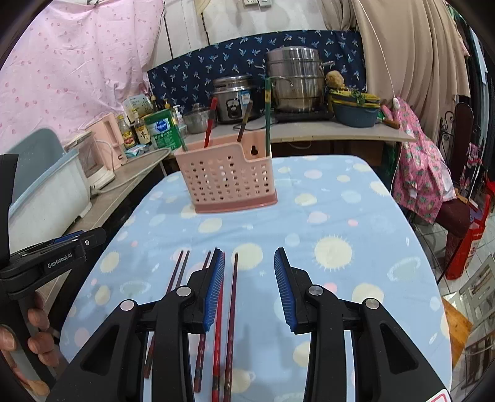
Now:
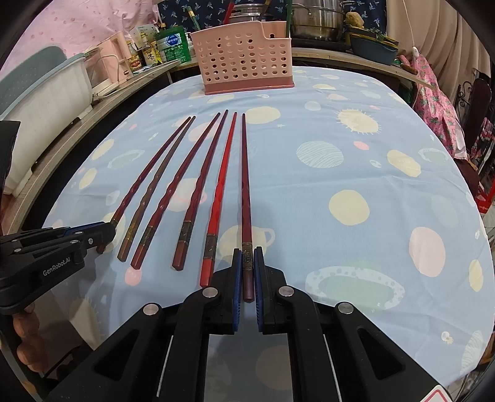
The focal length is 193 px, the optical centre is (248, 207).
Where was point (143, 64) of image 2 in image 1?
[136, 141]
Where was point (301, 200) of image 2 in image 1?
[274, 352]
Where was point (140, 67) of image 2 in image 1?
[134, 145]
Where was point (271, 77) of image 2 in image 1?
[255, 197]
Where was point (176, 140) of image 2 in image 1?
[176, 280]
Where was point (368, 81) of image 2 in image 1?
[350, 169]
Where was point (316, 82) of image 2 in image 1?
[298, 190]
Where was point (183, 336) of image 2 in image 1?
on the gripper
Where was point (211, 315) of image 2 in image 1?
on the gripper
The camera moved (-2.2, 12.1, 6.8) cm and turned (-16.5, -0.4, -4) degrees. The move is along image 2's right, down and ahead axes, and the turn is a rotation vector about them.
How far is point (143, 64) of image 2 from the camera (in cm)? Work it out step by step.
Match in image 1: (136, 141)
Lens distortion: too large to triangulate
Depth ≈ 74.4 cm
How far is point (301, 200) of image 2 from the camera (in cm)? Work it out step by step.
Match in image 1: (274, 352)
Lens distortion: too large to triangulate
Depth ≈ 15.3 cm
